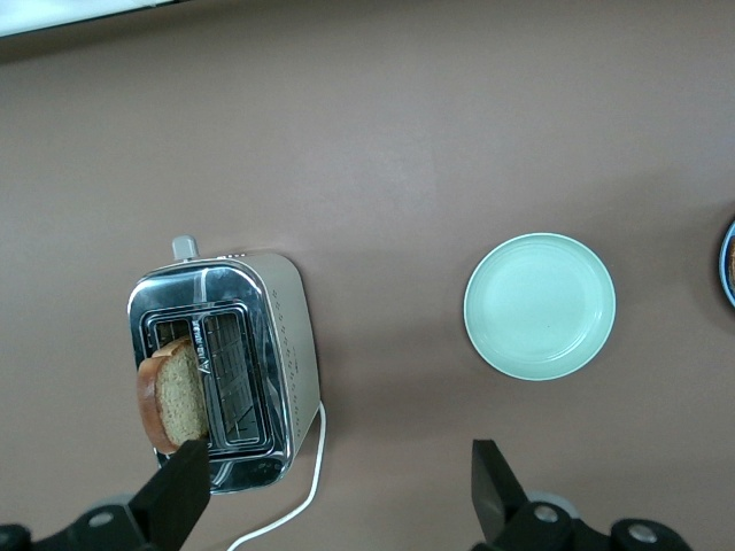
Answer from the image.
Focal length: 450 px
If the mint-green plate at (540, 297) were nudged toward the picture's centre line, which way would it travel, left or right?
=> left
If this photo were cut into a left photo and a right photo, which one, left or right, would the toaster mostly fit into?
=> left
